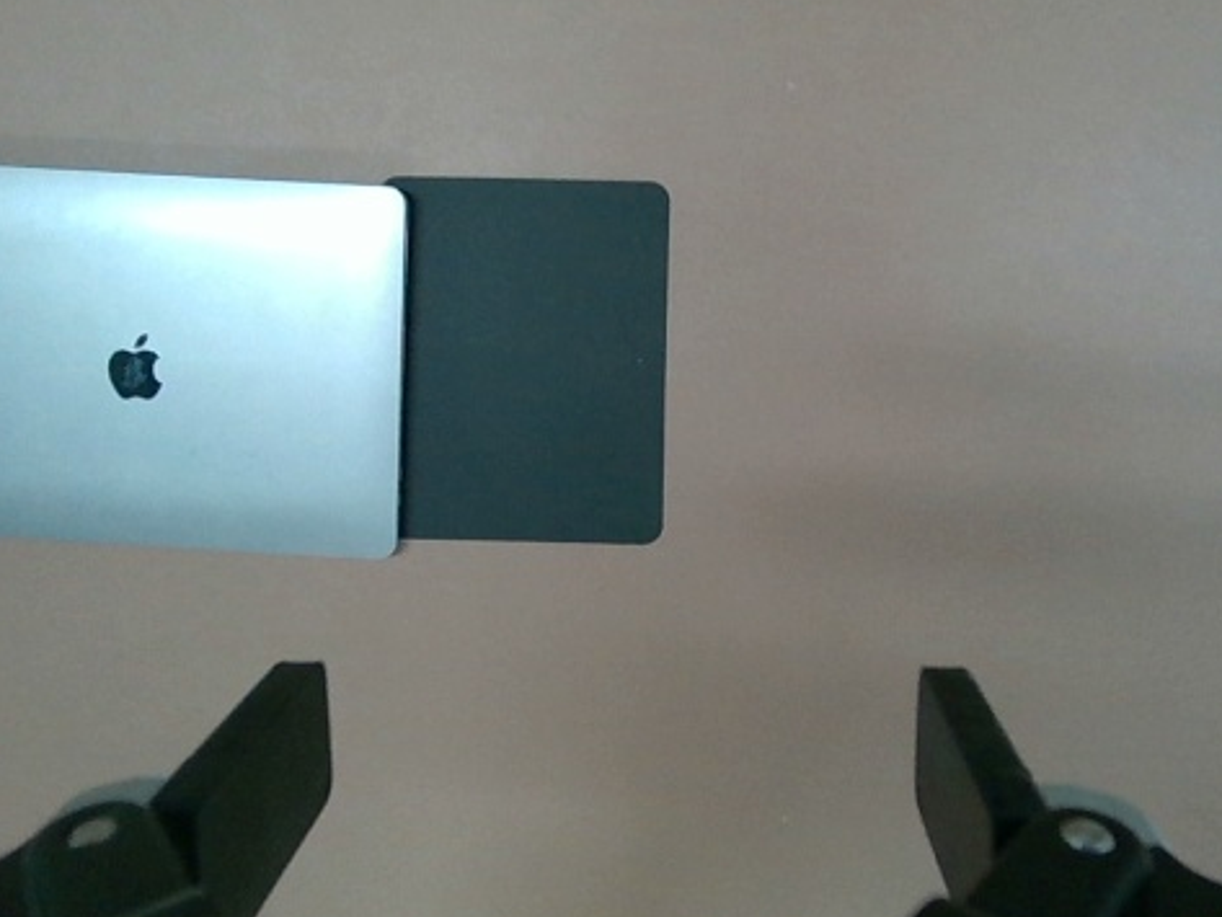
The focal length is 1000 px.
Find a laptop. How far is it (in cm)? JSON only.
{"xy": [117, 357], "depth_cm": 56.3}
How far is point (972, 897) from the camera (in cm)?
9.1
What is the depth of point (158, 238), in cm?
55.7
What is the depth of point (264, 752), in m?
0.13
